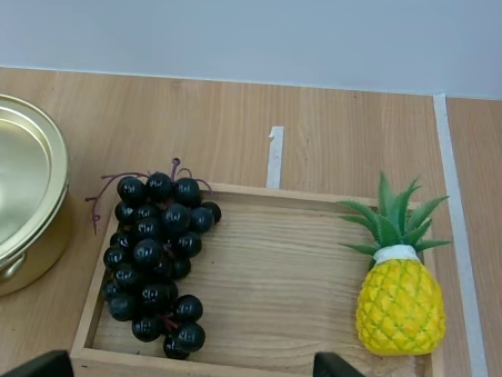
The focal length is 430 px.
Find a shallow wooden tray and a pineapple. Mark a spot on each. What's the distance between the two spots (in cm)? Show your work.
Shallow wooden tray: at (274, 277), depth ≈ 34.7 cm
Pineapple: at (400, 316), depth ≈ 27.3 cm
Offset in the image plane ≈ 7.7 cm
Depth offset = 34.7 - 27.3 = 7.4 cm
Straight-line distance = sqrt(offset in the image plane^2 + depth offset^2) = sqrt(7.7^2 + 7.4^2) = 10.7 cm
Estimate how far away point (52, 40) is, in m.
0.436
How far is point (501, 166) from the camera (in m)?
0.405
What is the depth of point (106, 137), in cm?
42.6
